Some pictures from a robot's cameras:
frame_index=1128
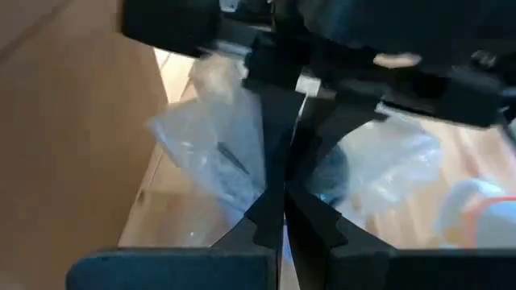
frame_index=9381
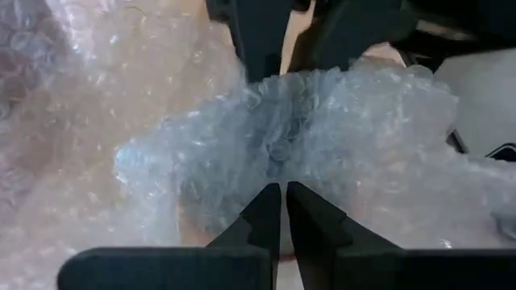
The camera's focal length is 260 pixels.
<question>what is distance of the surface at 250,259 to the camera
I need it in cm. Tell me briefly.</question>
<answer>3.4 cm or so.</answer>
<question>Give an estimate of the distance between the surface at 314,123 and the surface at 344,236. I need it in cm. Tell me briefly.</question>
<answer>It comes to 5.5 cm.</answer>
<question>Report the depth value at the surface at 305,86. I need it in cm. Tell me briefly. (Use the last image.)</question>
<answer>Around 10.5 cm.</answer>
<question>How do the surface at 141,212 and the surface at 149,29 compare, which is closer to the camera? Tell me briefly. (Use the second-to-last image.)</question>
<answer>The surface at 149,29 is closer.</answer>
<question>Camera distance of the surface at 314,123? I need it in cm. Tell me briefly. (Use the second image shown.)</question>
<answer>Looks like 10.7 cm.</answer>
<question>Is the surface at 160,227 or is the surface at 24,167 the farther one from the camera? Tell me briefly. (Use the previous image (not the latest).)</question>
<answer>That would be the surface at 160,227.</answer>
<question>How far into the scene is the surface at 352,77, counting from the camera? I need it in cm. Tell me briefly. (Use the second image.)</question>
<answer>10.5 cm or so.</answer>
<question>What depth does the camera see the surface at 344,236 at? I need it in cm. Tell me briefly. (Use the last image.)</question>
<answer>Maybe 6.3 cm.</answer>
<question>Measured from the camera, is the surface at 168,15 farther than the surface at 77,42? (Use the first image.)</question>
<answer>No.</answer>
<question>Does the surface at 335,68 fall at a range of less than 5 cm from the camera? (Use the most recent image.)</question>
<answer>No.</answer>
